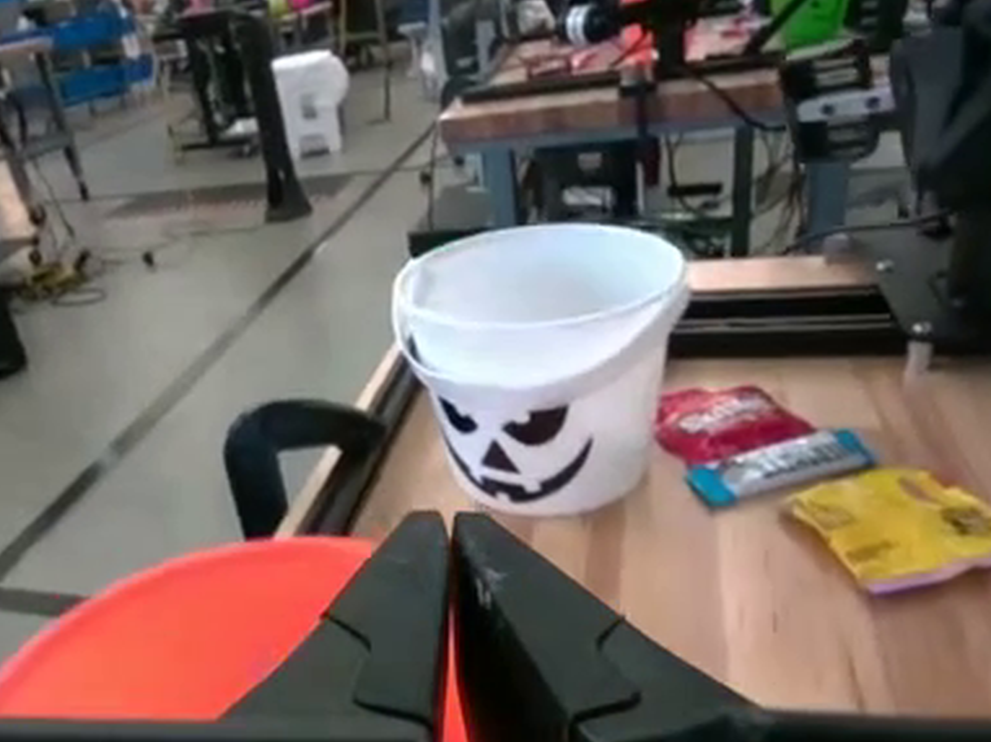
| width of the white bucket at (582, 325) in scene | 12.1 centimeters |
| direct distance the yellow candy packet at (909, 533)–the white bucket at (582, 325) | 17.4 centimeters |
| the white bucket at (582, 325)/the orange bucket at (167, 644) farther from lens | the white bucket |
